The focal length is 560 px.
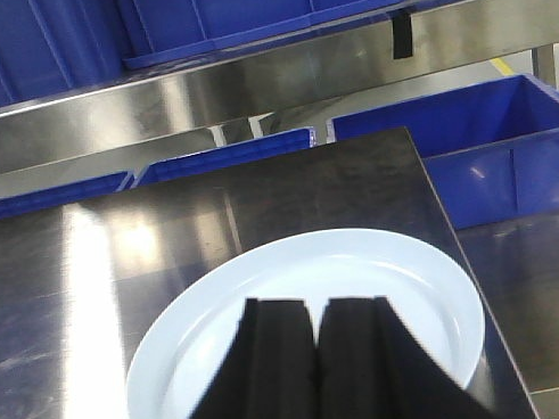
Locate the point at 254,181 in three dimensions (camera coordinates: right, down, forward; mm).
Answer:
(-23, -26, 529)

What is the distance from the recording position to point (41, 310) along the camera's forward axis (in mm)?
428

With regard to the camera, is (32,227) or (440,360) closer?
(440,360)

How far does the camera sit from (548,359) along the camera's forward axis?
2.505ft

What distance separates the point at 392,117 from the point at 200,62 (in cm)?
81.1

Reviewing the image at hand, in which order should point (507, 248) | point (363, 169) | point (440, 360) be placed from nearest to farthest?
point (440, 360) < point (363, 169) < point (507, 248)

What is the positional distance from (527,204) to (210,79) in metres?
0.737

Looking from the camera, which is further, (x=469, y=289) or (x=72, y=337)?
(x=72, y=337)

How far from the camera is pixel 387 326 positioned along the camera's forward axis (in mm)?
101

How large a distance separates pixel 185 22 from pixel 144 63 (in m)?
0.076

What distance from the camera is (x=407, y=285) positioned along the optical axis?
0.328 meters

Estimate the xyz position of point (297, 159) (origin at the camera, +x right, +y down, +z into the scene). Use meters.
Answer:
(0.018, -0.049, 0.547)

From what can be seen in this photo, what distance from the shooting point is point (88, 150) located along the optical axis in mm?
579

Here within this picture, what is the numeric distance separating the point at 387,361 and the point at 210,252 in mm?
352

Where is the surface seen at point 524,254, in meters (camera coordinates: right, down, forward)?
(0.427, 0.079, 0.968)

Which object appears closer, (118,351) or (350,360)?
(350,360)

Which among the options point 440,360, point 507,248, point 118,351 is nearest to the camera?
point 440,360

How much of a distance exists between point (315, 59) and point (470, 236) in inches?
25.75

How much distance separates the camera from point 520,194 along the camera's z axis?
3.380ft

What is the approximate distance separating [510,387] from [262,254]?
0.578 ft

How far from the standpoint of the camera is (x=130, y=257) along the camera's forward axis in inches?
18.27

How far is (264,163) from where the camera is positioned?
0.560 m

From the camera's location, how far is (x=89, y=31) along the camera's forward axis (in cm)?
63.2
